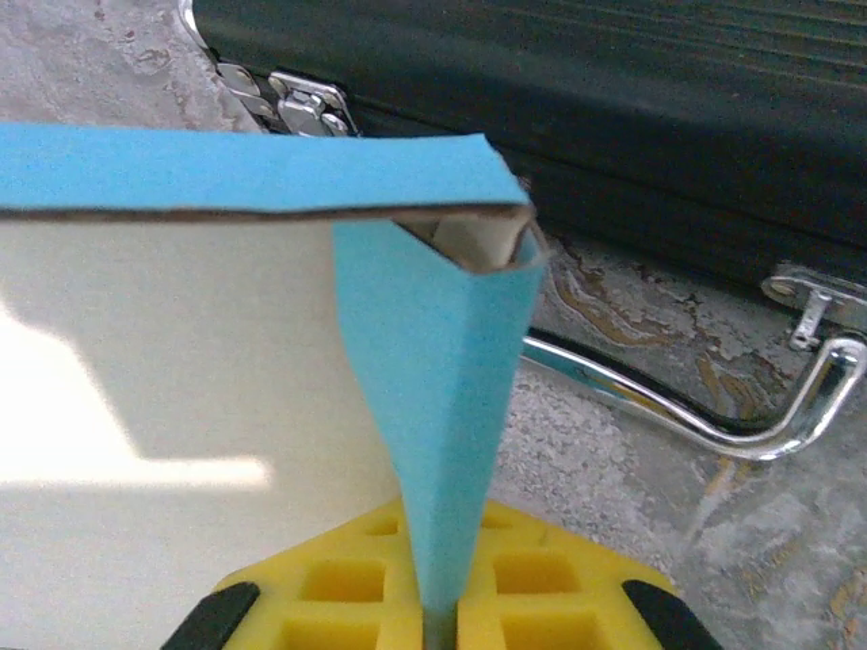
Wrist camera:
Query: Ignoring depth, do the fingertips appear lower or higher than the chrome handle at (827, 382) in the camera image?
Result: lower
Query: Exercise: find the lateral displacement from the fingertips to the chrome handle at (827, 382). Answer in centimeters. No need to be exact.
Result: 8 centimeters to the right
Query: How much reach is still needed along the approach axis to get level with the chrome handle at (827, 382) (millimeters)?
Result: about 24 millimeters
